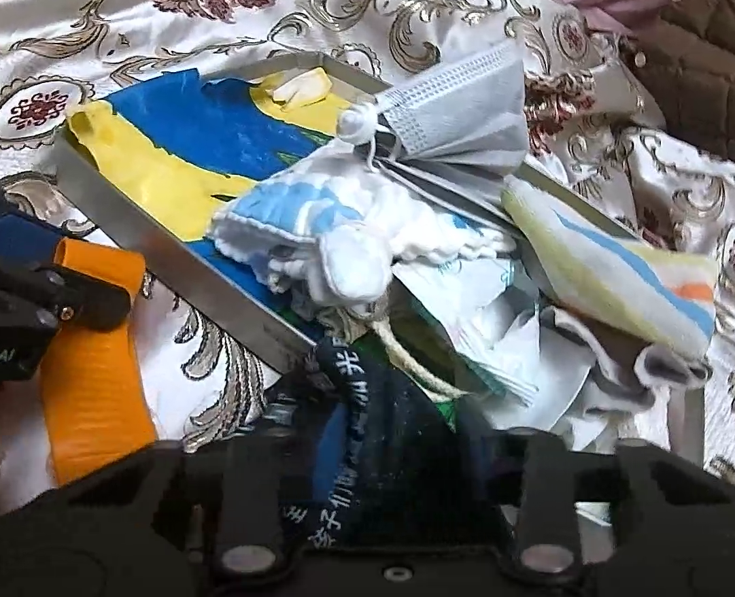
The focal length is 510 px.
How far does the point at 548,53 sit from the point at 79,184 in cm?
51.6

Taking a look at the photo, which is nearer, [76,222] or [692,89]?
[76,222]

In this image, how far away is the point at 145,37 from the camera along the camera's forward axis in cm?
38.7

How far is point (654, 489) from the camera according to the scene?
0.07 m

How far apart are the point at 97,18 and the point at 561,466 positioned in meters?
0.46

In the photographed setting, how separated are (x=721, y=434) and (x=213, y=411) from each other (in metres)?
0.30

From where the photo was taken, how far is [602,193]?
1.592 ft

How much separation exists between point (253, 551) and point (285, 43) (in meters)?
0.47

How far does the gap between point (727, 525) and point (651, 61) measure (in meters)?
0.76

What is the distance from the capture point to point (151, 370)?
203 mm

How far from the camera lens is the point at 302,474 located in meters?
0.08

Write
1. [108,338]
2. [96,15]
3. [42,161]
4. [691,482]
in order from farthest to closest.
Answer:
[96,15]
[42,161]
[108,338]
[691,482]

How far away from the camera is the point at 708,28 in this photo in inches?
20.46

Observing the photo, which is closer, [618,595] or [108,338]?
[618,595]

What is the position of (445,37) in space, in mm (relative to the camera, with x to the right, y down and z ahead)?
(73, -263, 463)

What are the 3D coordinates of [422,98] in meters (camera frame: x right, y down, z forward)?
(0.024, -0.094, 0.226)

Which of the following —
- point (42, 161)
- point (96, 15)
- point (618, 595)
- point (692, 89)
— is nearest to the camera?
point (618, 595)

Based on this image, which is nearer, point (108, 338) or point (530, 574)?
point (530, 574)

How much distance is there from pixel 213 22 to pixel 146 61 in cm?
7.7

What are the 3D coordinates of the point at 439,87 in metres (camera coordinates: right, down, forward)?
(0.033, -0.102, 0.230)

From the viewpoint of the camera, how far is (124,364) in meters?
0.19

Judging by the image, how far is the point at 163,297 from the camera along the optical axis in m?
0.23

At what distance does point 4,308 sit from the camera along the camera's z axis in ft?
0.39
